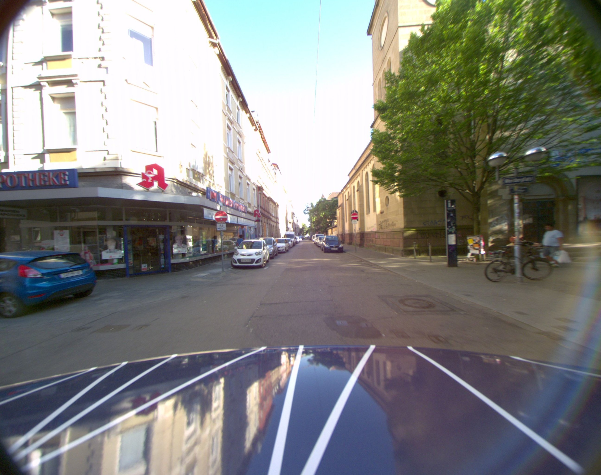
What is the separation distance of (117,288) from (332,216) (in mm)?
61499

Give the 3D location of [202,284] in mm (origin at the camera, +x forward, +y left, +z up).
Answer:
(8058, 3796, -1697)

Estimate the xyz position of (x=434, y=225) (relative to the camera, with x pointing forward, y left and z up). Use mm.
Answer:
(12805, -8035, 880)

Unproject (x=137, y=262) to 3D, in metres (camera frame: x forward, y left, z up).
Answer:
(13.60, 10.58, -1.46)

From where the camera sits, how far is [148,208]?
28.4 feet

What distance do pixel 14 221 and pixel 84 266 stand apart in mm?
5111

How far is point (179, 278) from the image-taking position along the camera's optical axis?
29.5 feet

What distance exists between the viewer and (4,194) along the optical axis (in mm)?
6893

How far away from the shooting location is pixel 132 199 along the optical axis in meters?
7.32

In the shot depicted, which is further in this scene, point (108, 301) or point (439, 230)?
point (439, 230)

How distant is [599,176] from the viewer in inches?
453

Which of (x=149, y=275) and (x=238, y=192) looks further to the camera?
(x=238, y=192)

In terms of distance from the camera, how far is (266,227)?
1238 inches

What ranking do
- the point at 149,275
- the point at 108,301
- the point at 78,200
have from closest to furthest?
the point at 108,301
the point at 78,200
the point at 149,275

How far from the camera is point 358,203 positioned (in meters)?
23.6

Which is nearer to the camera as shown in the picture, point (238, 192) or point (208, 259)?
point (208, 259)

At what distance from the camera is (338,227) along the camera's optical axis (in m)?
40.0

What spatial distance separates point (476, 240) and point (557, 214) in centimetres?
672

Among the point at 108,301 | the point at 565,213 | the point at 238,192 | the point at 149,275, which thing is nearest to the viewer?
the point at 108,301

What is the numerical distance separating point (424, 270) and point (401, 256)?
4512 mm

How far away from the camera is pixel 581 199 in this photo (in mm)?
11593

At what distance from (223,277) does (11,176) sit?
8.94 m

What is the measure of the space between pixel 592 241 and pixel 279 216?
42.1m
